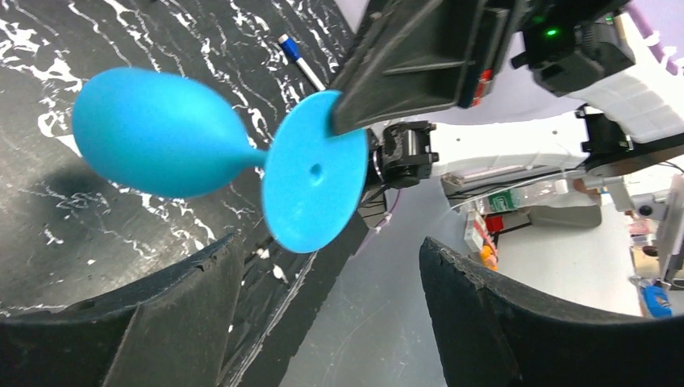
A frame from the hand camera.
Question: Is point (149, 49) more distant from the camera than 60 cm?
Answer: nope

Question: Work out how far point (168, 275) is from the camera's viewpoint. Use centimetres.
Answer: approximately 9.4 cm

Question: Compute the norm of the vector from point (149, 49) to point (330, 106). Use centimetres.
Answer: approximately 32.2 cm

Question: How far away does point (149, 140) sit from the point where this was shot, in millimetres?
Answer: approximately 187 mm

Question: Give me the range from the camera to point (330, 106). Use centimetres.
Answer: approximately 15.4 cm

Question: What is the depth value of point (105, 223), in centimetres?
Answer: approximately 31.4 cm

